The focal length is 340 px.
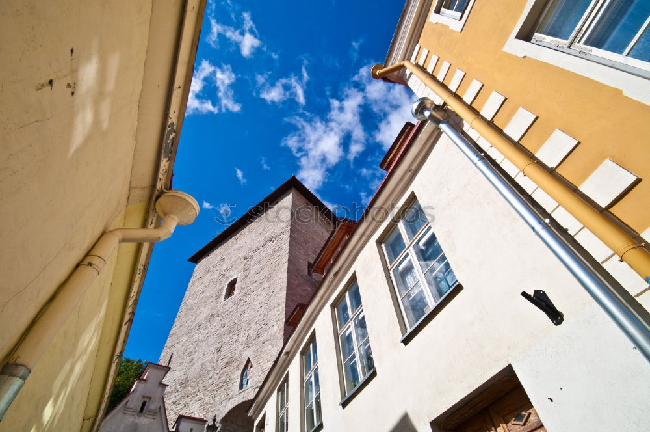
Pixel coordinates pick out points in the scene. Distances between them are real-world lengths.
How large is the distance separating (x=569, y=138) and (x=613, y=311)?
4.57 feet

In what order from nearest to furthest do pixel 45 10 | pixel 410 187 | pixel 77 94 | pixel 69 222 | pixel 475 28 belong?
pixel 45 10 → pixel 77 94 → pixel 69 222 → pixel 475 28 → pixel 410 187

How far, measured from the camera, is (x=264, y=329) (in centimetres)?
1172

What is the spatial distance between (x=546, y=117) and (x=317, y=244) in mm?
13876

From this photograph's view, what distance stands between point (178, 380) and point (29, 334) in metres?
13.8

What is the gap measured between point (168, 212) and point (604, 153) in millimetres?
3965

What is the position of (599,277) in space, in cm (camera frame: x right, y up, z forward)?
(171, -38, 213)

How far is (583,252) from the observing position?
2.36 meters

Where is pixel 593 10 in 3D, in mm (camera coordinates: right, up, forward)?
(2017, 1543, 2578)

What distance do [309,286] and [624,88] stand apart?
1221 cm

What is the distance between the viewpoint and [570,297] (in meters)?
2.35

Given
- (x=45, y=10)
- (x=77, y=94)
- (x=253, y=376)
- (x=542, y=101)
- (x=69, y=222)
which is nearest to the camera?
(x=45, y=10)

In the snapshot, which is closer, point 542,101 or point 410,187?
point 542,101

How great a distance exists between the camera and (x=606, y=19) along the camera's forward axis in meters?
2.48

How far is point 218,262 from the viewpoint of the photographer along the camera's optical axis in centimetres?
1862

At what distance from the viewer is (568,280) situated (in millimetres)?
2402

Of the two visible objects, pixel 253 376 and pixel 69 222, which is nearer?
pixel 69 222

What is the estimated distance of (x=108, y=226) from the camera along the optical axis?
9.58ft

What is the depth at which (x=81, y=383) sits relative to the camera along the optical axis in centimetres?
425

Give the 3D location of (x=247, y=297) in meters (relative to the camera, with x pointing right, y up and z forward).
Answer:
(-3.18, -3.34, 14.16)

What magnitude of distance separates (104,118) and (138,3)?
0.82 meters

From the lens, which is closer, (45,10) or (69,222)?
(45,10)

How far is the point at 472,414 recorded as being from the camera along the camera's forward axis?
10.1 ft
